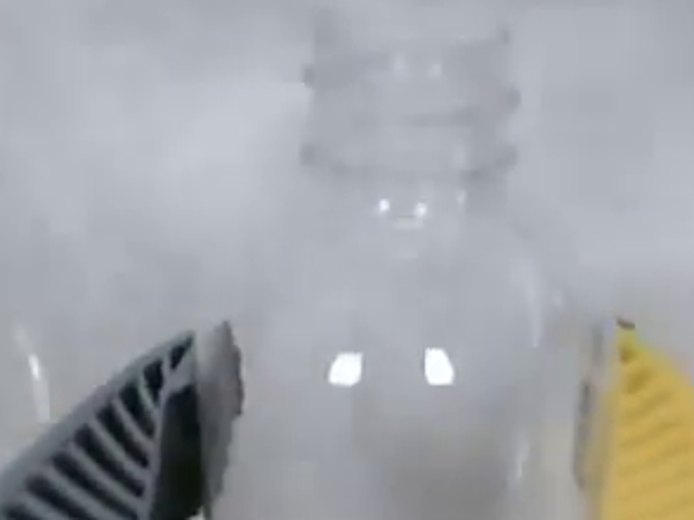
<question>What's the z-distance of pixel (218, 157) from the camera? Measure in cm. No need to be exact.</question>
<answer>Depth: 14 cm.</answer>
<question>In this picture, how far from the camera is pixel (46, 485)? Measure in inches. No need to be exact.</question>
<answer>The depth is 4 in.</answer>
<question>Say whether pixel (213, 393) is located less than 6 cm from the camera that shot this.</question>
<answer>No.</answer>
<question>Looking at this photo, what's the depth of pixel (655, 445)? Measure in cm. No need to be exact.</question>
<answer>Approximately 11 cm.</answer>
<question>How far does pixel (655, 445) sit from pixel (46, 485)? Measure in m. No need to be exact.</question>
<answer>Around 0.06 m, point to point.</answer>
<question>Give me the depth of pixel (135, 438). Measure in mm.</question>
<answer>Approximately 111 mm.</answer>
